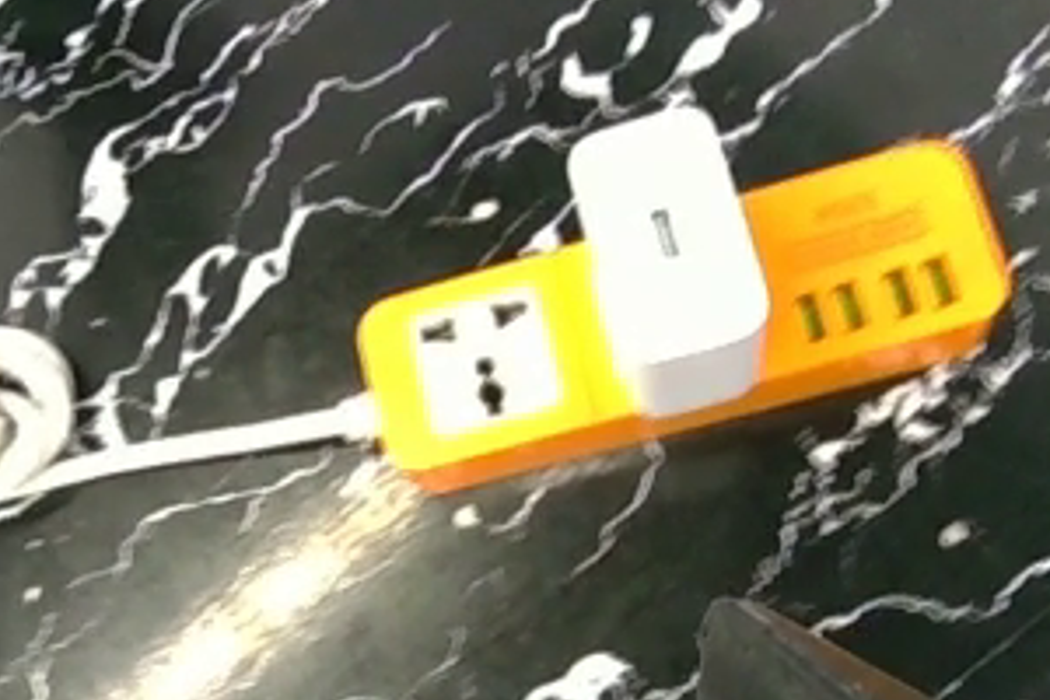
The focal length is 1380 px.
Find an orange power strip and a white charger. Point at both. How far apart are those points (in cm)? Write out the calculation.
Orange power strip: at (495, 379), depth ~ 35.7 cm
White charger: at (680, 285), depth ~ 29.3 cm
Gap across the image ~ 3.6 cm
Depth gap = 35.7 - 29.3 = 6.4 cm
Distance = sqrt(gap across the image**2 + depth gap**2) = sqrt(3.6**2 + 6.4**2) = 7.3 cm
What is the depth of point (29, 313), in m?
0.434
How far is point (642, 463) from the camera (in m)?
0.373
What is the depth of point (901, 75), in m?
0.377
